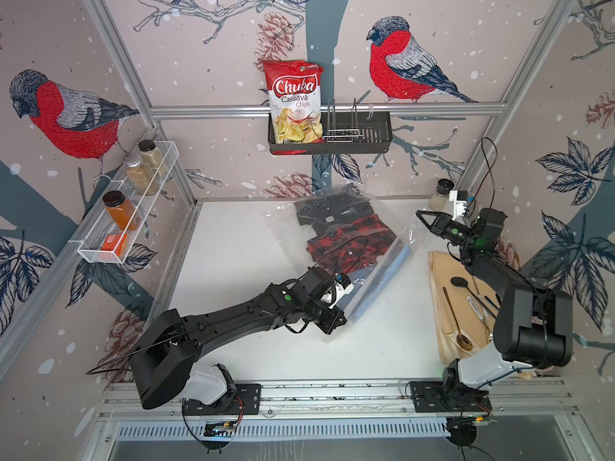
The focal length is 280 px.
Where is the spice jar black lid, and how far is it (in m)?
(145, 145), 0.815 m
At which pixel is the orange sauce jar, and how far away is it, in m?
(119, 208), 0.672 m
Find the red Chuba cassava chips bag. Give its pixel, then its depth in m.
(294, 88), 0.830 m
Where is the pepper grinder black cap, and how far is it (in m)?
(444, 186), 1.123 m
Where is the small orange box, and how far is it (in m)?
(112, 242), 0.679 m
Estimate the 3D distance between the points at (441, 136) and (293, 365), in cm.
97.6
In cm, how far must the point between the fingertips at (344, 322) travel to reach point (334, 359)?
13.6
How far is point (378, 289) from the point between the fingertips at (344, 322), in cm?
14.2
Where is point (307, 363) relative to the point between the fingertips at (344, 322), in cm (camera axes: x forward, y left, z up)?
3.4, 10.4, -13.5
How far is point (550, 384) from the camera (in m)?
0.78
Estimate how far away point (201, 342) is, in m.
0.44
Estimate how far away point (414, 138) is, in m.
1.09
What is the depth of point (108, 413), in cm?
74.0
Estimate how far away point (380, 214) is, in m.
1.15
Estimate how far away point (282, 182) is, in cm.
123.6
